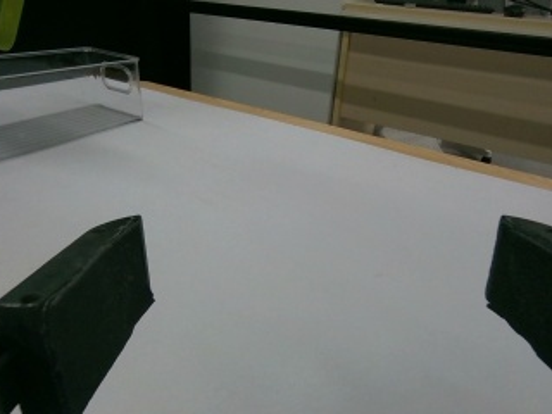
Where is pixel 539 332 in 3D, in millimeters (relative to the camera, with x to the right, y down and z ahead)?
(57, 27, 79)

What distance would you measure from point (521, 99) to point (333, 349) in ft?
4.474

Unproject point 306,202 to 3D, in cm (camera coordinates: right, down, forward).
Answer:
(2.6, -0.4, 31.9)

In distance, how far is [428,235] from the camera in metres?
0.285

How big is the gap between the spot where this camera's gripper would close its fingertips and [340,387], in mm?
100

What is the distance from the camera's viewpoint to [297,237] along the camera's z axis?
0.275m

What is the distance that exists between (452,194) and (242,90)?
60.01 inches

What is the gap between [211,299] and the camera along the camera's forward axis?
21.9 centimetres

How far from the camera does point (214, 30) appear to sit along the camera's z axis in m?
1.684

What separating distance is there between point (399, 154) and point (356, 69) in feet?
3.826

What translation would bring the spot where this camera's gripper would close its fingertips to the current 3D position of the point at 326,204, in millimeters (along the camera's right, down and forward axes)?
(32, -11, 207)

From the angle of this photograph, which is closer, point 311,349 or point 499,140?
point 311,349

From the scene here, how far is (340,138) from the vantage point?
1.498 ft

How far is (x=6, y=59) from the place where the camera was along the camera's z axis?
1.299ft

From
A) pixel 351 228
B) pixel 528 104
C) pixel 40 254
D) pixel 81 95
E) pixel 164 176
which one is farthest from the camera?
pixel 528 104

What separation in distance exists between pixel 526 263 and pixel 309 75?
1.563m

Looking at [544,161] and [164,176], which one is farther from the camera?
[544,161]

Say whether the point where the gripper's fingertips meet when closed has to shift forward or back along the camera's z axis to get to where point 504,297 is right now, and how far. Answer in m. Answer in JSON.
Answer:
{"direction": "back", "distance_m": 0.023}

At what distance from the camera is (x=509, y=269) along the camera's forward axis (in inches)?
3.41

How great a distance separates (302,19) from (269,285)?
1.121m

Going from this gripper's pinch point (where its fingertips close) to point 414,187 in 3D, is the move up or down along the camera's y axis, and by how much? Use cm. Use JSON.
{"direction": "up", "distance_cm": 2.7}

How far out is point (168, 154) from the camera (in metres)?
0.390

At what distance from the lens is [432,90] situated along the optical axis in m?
1.359

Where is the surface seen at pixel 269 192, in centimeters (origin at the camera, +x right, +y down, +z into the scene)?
(-0.5, -1.3, 33.1)

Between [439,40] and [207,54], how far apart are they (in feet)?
3.640

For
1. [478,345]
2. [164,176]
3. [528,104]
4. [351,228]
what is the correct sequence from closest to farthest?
[478,345] < [351,228] < [164,176] < [528,104]

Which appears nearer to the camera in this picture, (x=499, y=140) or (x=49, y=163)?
(x=49, y=163)
